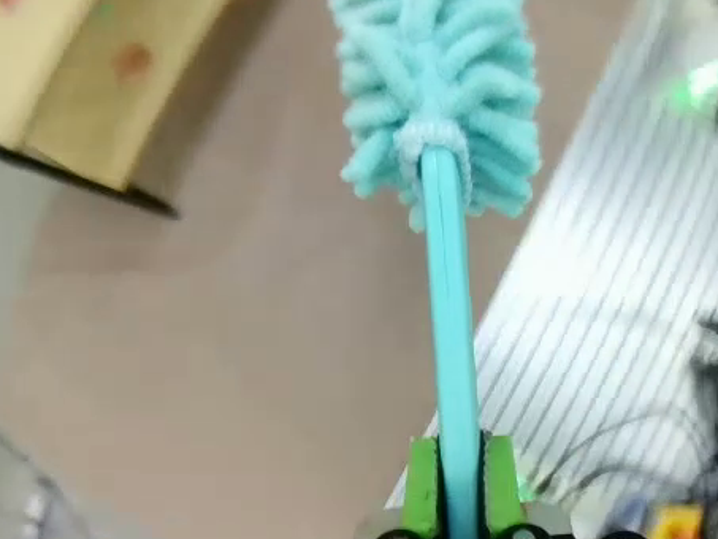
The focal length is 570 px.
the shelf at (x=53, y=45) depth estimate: 37 centimetres
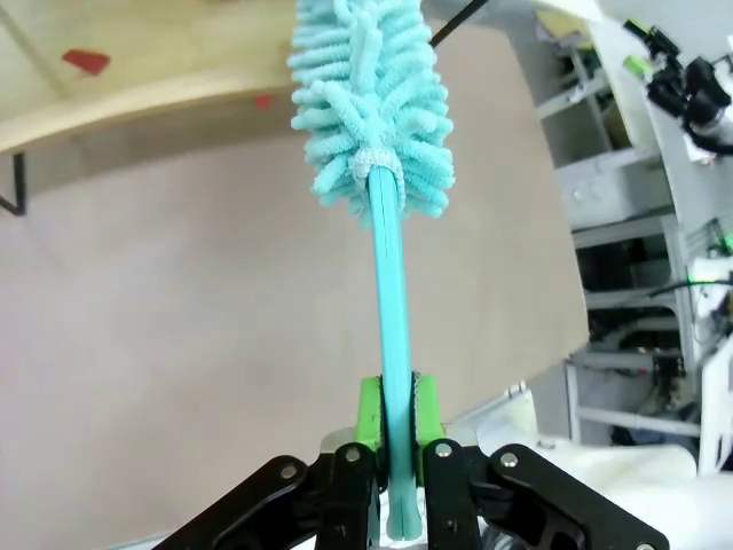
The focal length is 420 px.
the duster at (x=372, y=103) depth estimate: 14 centimetres
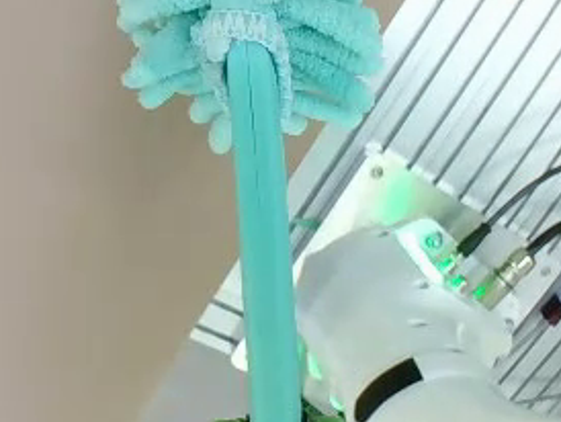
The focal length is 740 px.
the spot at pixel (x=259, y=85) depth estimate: 14 centimetres
